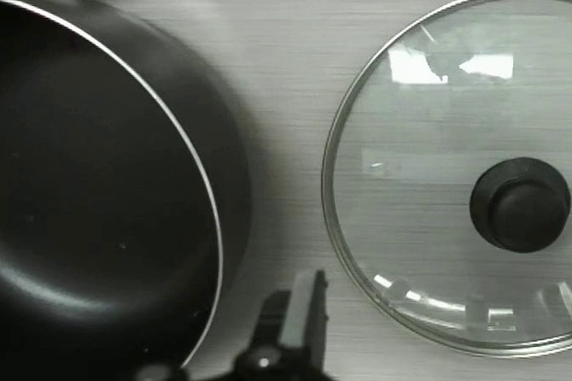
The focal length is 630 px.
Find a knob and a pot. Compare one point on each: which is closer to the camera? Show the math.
Knob: at (521, 207), depth ≈ 35.5 cm
Pot: at (43, 170), depth ≈ 43.5 cm
Compare the depths: 35.5 < 43.5
Closer: knob
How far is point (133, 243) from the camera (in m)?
0.448
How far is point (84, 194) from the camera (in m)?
0.439
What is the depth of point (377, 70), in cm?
38.6
